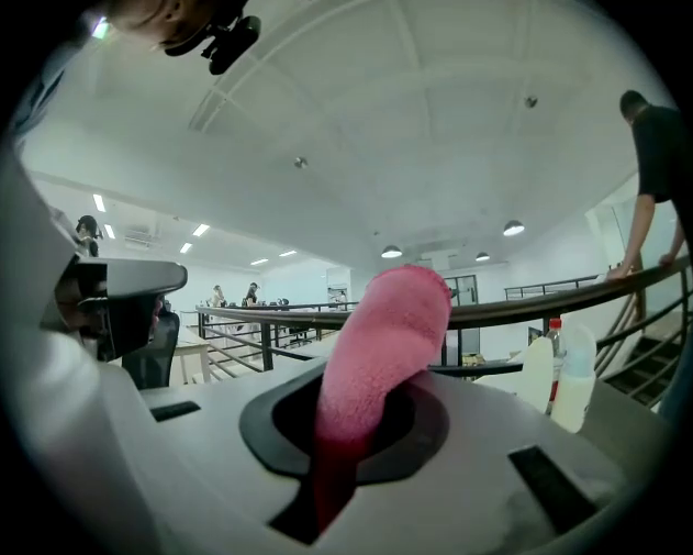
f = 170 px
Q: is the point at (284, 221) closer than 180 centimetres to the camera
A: no
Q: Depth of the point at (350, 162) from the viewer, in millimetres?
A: The depth is 2753 millimetres.
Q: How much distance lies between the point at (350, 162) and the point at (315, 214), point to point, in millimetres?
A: Just about 1434 millimetres.
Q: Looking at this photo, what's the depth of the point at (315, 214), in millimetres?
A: 3704 millimetres, roughly.
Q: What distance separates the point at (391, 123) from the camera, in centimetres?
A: About 195 centimetres.
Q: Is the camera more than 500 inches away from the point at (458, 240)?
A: no
